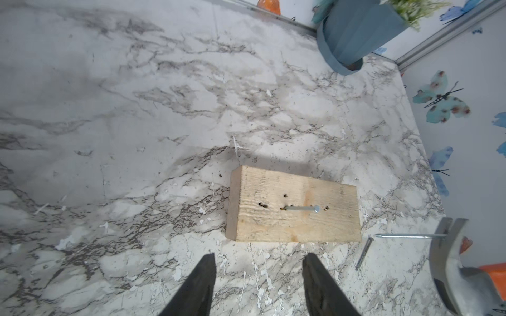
Pointing the fingers straight at the blue-grey plant pot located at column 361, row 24 calls for a shift of 7.3 in to the right and 5.8 in up.
Measured left/right from the fingertips, the wood block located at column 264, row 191 sits 0.4 in to the right.
The forward offset of the wood block from the gripper's fingertips along the approach axis is 4.4 in.
